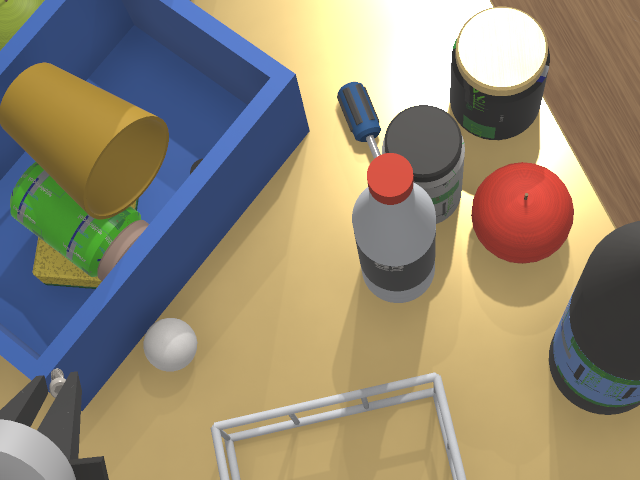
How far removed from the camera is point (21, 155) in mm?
1089

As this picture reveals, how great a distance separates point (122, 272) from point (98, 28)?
0.248 m

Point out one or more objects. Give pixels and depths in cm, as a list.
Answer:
- bolt (56, 382): 78.3 cm
- bottle (395, 231): 87.1 cm

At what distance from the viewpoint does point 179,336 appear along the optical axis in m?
0.995

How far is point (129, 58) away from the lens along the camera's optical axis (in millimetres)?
1107

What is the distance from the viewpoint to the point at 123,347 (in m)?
1.014

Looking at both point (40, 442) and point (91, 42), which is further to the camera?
point (91, 42)

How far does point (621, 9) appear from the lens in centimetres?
187.4

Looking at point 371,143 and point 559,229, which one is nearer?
point 559,229

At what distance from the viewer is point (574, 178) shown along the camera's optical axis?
1046 millimetres

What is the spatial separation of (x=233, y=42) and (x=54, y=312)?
0.891ft

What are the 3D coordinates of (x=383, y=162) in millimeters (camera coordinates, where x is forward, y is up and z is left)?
(819, 50, -41)

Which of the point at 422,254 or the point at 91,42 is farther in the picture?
the point at 91,42

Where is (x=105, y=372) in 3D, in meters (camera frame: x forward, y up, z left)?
(1.015, -0.106, 0.172)

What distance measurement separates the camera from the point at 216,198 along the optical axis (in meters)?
0.984

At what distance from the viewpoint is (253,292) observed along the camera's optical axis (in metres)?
1.042

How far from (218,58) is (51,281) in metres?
0.228

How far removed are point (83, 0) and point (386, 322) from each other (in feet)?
1.169
